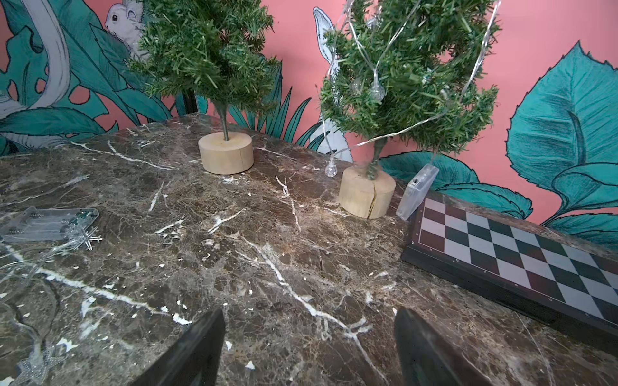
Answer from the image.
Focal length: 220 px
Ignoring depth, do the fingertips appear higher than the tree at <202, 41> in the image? no
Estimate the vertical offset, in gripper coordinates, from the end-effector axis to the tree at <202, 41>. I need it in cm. up: 13.5 centimeters
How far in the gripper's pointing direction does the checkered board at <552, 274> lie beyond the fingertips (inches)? 5.9 inches
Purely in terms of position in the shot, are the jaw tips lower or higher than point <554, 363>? higher
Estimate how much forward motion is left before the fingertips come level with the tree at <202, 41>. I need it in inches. 11.3 inches
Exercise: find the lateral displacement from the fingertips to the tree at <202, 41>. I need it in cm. left: 14.3 centimeters
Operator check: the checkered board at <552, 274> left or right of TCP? right
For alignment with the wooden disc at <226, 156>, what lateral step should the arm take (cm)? left: 16.0 centimeters
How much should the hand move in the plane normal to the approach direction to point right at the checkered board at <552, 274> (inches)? right: 12.4 inches, down: 4.6 inches
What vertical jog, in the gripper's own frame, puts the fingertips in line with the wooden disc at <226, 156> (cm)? down: 3.3 centimeters
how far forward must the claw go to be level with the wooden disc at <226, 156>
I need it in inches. 13.8 inches
